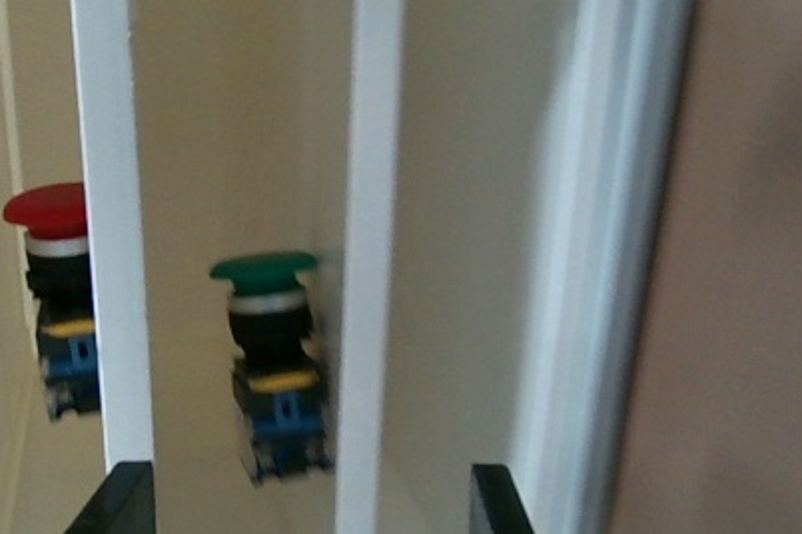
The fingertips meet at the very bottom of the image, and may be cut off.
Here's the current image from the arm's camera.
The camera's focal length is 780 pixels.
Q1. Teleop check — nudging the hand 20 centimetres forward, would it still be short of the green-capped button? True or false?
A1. False.

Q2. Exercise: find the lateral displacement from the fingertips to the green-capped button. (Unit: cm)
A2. Left: 2.4 centimetres.

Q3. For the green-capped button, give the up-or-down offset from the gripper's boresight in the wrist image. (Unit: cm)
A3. Up: 3.8 centimetres.

